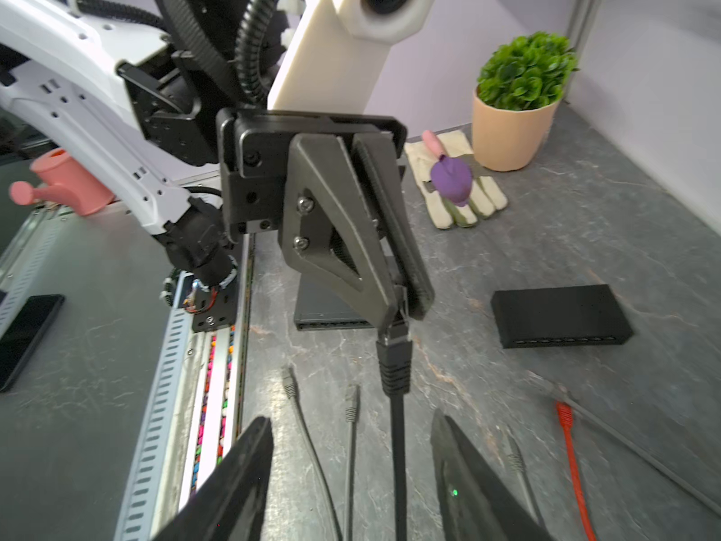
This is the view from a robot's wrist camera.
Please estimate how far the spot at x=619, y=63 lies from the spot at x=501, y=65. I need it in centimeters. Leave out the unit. 25.8
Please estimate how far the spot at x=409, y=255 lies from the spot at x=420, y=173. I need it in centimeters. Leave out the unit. 52.5
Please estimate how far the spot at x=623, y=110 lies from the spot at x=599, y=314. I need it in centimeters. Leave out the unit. 43.0
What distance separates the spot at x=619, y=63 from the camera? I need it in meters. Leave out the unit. 0.564
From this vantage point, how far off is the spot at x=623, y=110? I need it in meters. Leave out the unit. 0.574
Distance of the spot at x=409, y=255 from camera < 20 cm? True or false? True.
